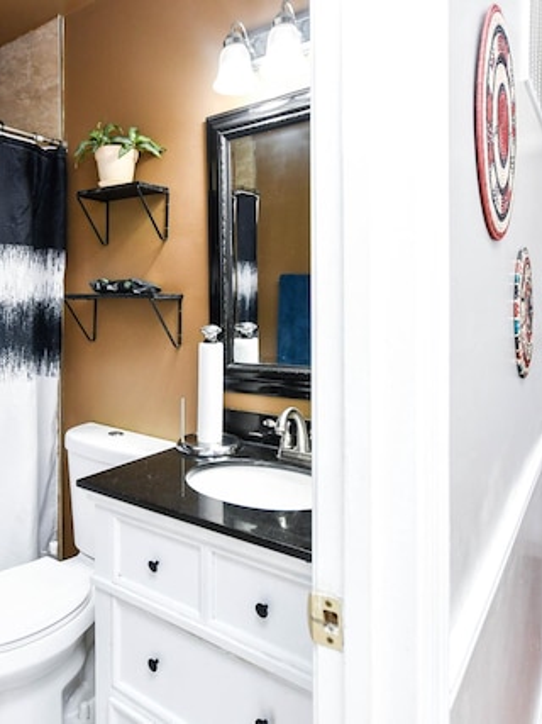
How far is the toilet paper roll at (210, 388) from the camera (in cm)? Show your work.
Edges: (210, 342), (210, 446)
Actual size: about 30.0 cm
Apparent size = 446 - 342 = 104 px
Focal length: about 590 px
Distance = focal length * actual size / apparent size = 590 * 30.0 / 104 = 170.2 cm
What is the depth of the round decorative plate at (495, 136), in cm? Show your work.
Edges: (495, 4), (495, 241)
Actual size: about 38.2 cm
Apparent size = 241 - 4 = 237 px
Distance = focal length * actual size / apparent size = 590 * 38.2 / 237 = 95.1 cm
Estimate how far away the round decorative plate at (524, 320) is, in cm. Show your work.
Edges: (523, 248), (523, 378)
Actual size: about 28.1 cm
Apparent size = 378 - 248 = 130 px
Distance = focal length * actual size / apparent size = 590 * 28.1 / 130 = 127.5 cm
